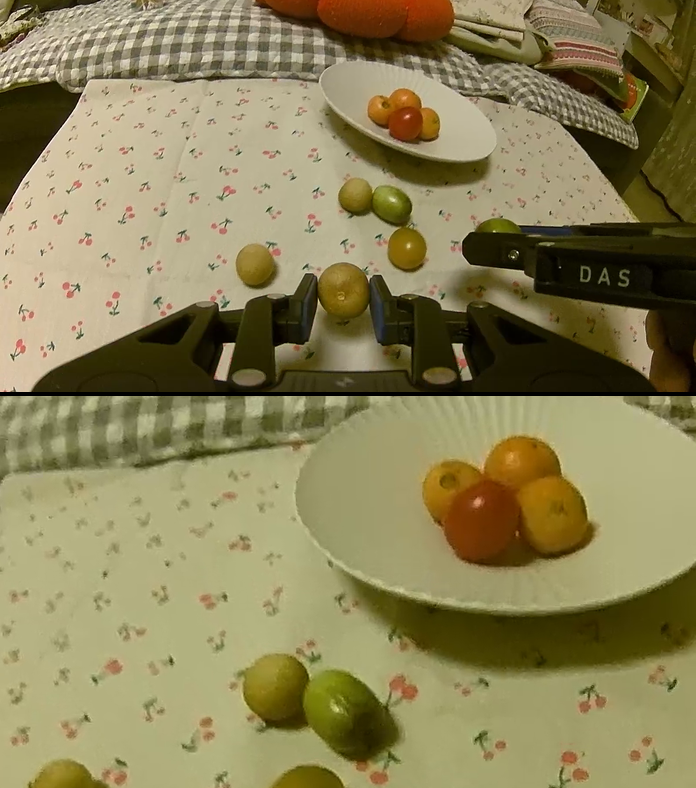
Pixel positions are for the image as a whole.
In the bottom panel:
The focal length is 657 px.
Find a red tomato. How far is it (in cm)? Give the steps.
Location: (481, 520)
Opposite edges: (449, 506), (516, 537)
Apparent span = √((516 − 449)² + (537 − 506)²) = 74 px
Physical span ≈ 3.4 cm
Depth = focal length × physical span ÷ apparent span = 657 × 3.4 ÷ 74 = 30.2 cm
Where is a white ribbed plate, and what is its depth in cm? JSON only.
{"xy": [383, 510], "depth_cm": 32.2}
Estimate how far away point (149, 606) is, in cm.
34.7
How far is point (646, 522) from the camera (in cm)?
28.2
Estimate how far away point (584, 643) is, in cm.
26.2
